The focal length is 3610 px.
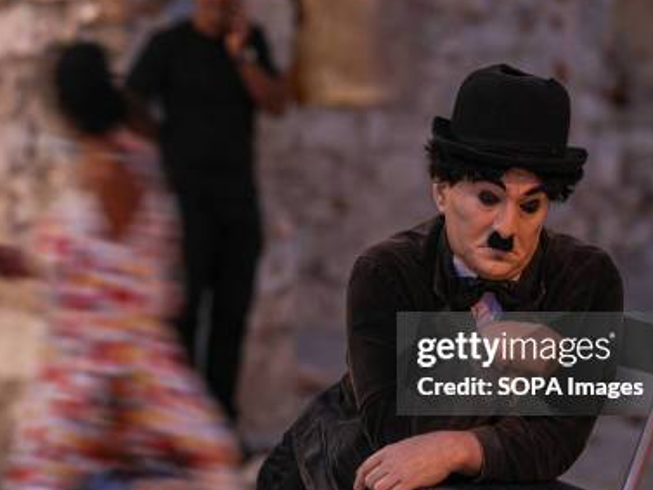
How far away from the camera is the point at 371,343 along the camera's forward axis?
17.6 feet

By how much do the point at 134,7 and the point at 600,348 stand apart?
27.3ft

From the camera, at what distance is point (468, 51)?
758 inches

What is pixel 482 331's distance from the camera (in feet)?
17.4

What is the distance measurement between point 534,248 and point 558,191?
0.13m

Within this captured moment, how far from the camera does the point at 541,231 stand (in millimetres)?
5479

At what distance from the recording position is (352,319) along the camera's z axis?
5434 mm

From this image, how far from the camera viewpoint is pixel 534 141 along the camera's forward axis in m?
5.19

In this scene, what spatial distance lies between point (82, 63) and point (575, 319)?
7.82 ft

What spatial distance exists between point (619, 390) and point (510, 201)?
380 millimetres

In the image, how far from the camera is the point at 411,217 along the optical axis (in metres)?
19.0

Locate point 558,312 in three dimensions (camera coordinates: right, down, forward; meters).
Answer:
(0.35, 0.10, 5.39)

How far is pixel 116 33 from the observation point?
1351cm

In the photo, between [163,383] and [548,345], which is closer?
[548,345]

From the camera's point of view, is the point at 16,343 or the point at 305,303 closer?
the point at 16,343

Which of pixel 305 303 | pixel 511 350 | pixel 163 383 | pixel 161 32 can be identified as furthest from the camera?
pixel 305 303

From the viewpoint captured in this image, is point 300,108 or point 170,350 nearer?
point 170,350

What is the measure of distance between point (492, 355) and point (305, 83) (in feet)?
47.1

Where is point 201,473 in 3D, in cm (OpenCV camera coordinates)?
(-25, 46, 723)

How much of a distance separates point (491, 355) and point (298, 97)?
14.2 m

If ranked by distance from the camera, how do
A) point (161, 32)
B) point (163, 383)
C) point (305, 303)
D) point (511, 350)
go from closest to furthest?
point (511, 350) < point (163, 383) < point (161, 32) < point (305, 303)

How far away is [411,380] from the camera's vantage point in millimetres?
5317

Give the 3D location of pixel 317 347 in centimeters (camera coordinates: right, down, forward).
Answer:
(-4, 50, 1775)
